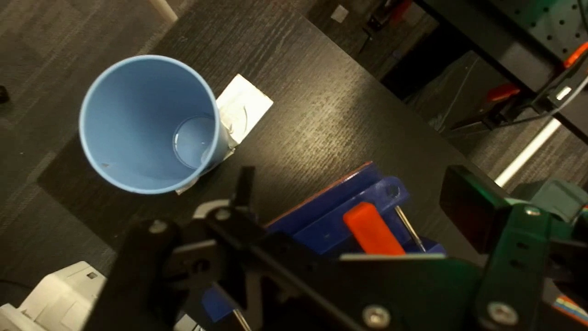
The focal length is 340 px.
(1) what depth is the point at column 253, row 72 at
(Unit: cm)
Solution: Approximately 36.8 cm
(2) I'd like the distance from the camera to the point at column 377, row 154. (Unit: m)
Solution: Approximately 0.367 m
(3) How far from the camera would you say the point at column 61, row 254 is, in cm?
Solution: Approximately 129.9 cm
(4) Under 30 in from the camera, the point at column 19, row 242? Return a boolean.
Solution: False
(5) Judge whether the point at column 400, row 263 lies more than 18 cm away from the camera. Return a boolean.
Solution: False
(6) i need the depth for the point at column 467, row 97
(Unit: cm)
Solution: Approximately 94.0 cm
